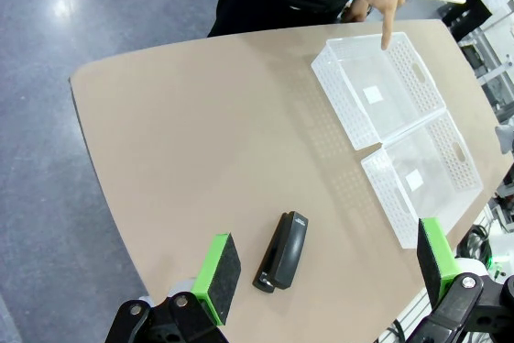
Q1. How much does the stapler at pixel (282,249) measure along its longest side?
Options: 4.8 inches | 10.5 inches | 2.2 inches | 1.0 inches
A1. 4.8 inches

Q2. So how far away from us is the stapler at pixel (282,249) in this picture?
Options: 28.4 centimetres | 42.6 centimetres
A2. 42.6 centimetres

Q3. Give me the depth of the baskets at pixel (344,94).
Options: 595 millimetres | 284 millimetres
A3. 595 millimetres

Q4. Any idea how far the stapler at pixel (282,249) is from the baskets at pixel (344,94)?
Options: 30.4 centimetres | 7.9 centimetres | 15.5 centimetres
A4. 30.4 centimetres

